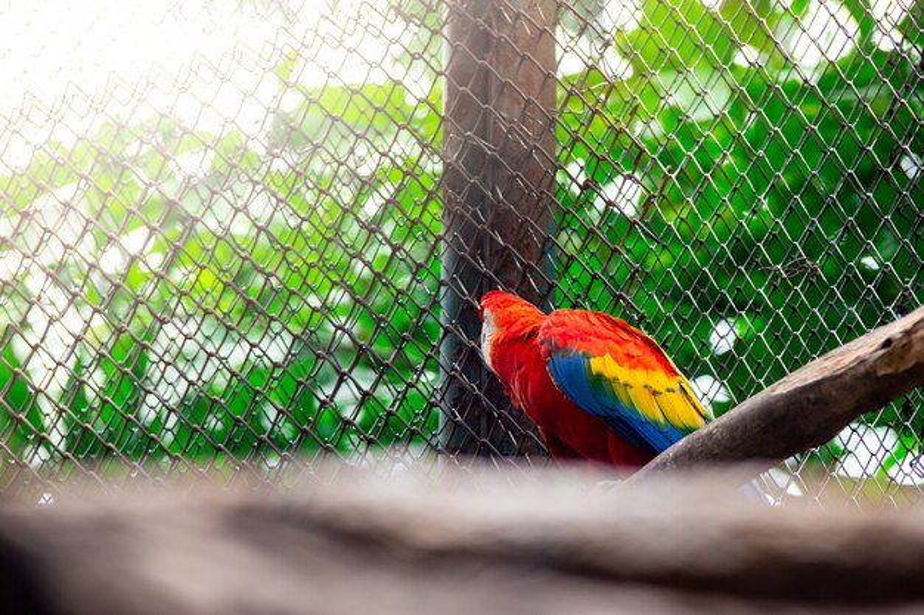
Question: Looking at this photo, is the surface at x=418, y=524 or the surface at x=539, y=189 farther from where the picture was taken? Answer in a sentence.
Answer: Of the surface at x=418, y=524 and the surface at x=539, y=189, the more distant from the viewpoint is the surface at x=539, y=189.

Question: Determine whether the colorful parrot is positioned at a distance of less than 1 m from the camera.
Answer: No.

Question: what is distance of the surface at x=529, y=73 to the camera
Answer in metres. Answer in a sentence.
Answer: The surface at x=529, y=73 has a depth from the camera of 2.48 m.

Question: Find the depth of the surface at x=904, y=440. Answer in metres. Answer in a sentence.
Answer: The range from the camera to the surface at x=904, y=440 is 2.96 m.

